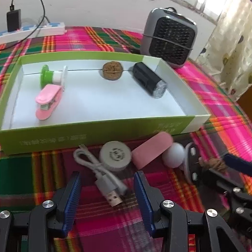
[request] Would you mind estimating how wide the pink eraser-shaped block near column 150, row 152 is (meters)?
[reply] 0.018 m
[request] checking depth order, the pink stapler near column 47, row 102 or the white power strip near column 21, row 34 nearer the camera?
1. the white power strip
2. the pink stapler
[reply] 2. the pink stapler
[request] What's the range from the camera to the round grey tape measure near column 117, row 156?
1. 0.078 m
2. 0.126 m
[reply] 2. 0.126 m
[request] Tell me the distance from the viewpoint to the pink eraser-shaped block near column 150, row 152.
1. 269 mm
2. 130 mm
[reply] 2. 130 mm
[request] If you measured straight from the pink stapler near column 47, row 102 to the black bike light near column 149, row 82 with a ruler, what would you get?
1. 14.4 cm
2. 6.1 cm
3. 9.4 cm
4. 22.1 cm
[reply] 1. 14.4 cm
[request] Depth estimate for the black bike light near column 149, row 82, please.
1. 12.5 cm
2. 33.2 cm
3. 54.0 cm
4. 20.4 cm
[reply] 4. 20.4 cm
